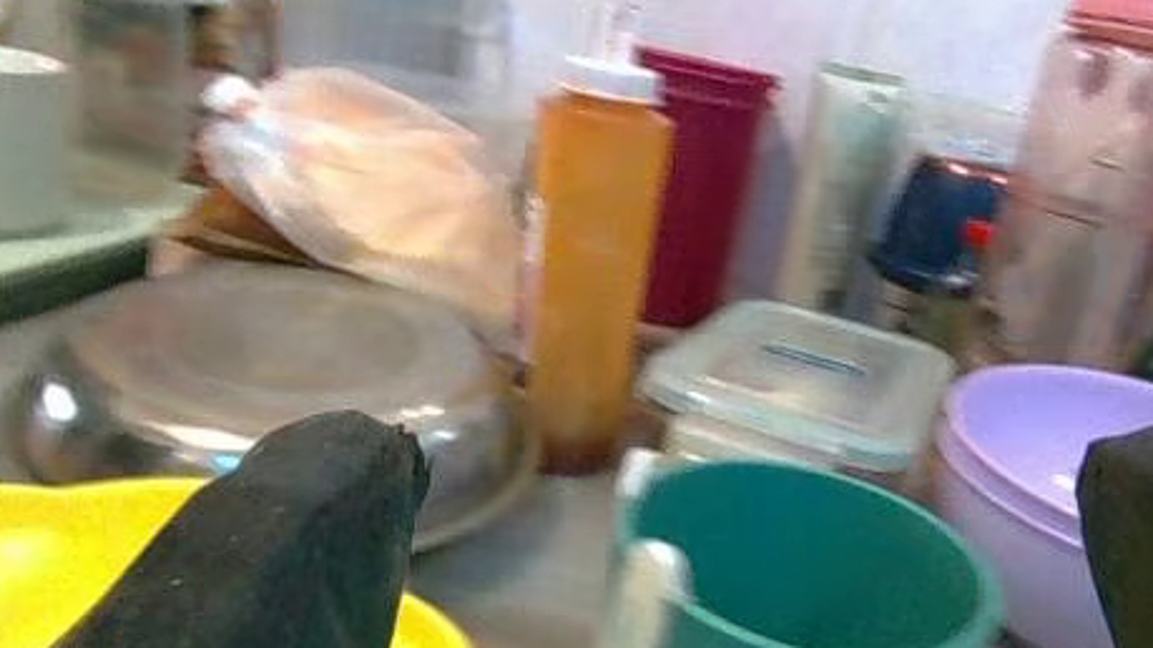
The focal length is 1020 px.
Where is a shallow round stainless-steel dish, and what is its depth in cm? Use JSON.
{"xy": [174, 370], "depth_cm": 34.0}
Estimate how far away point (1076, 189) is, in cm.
43.2
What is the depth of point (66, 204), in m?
0.524
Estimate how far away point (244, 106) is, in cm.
42.2
